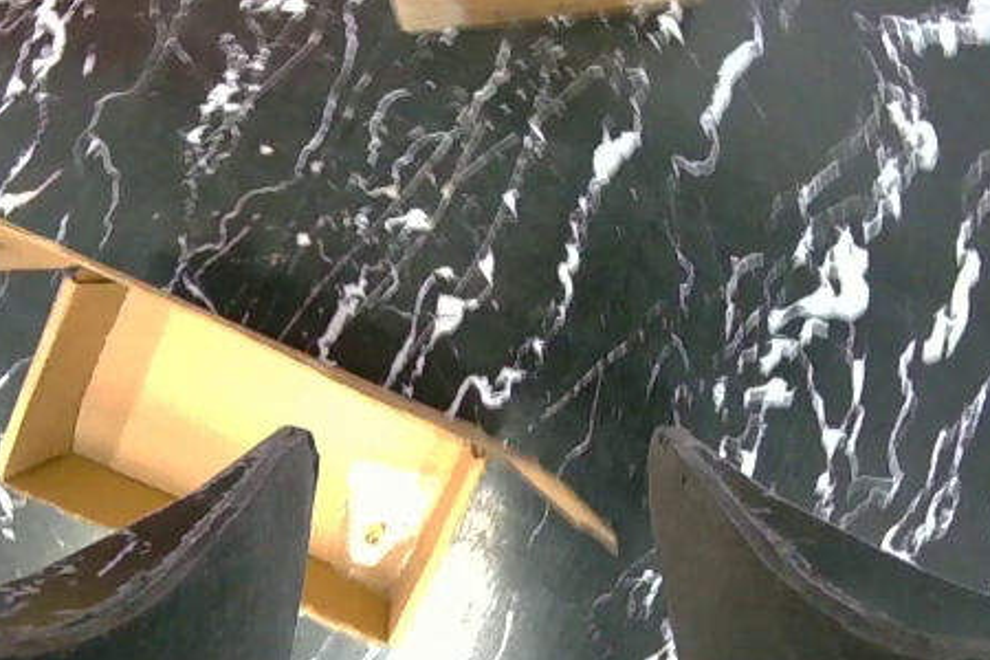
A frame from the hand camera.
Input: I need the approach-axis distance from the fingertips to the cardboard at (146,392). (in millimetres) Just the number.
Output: 158
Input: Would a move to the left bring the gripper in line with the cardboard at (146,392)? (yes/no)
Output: Yes.
